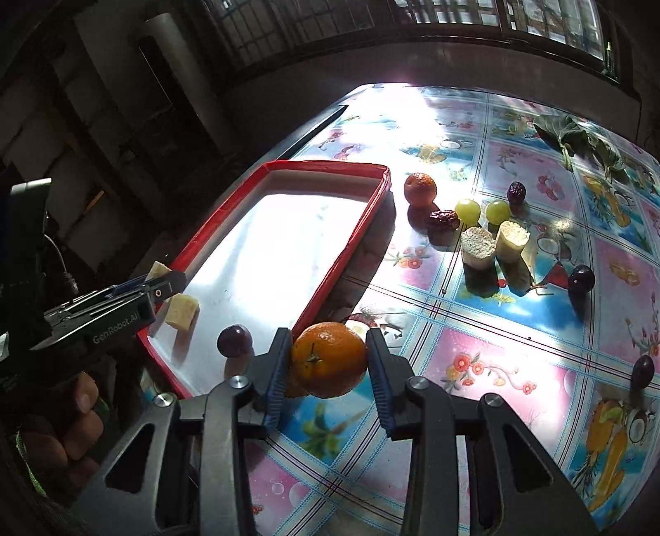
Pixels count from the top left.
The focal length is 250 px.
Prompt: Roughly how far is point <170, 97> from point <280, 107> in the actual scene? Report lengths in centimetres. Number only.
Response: 81.1

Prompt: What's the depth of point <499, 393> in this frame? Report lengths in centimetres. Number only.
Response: 12.7

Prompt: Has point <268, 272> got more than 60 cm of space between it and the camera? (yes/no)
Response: no

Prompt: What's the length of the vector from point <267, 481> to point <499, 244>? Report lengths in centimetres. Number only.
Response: 25.9

